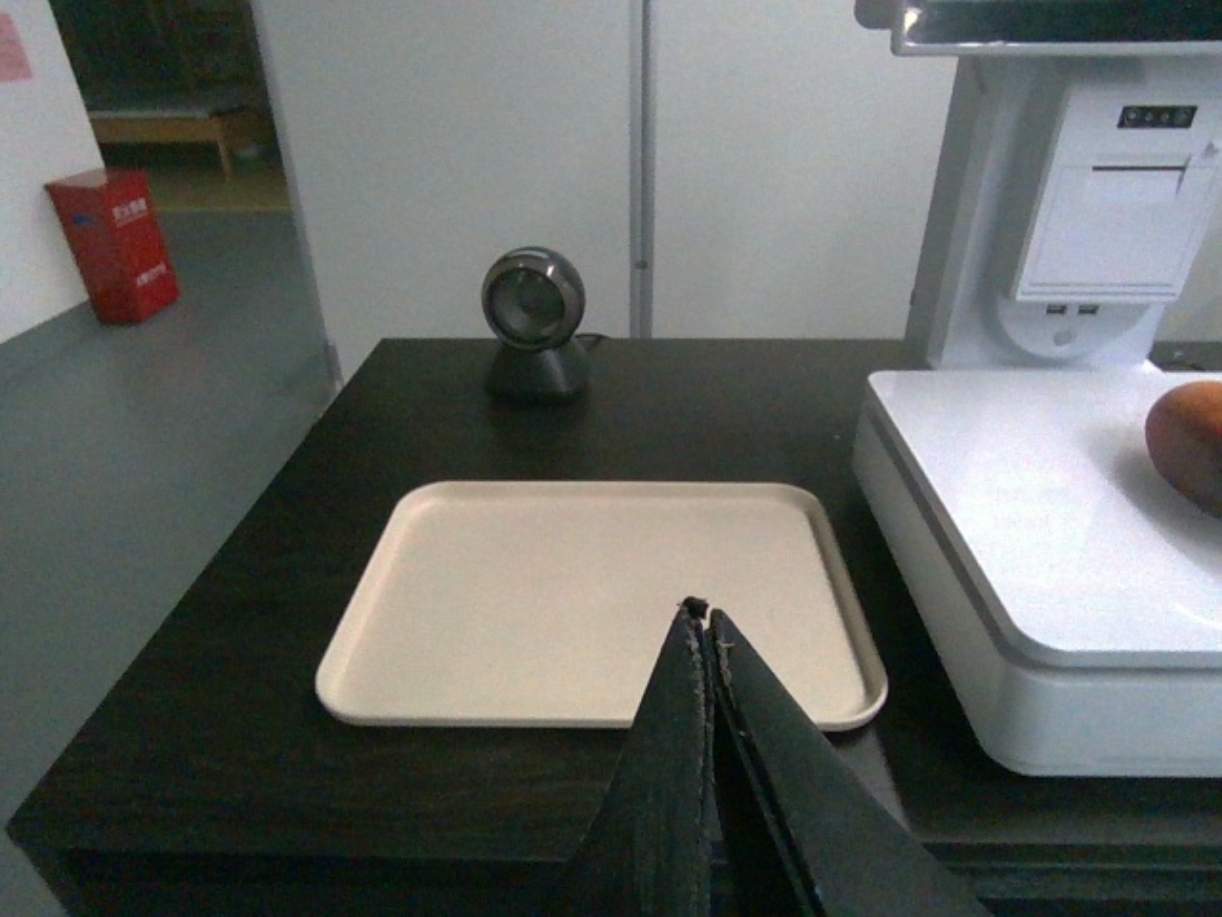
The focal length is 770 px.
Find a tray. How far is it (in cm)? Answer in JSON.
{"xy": [516, 602], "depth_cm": 46.8}
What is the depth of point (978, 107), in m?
0.548
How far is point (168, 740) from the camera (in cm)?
38.3
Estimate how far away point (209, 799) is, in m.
0.357
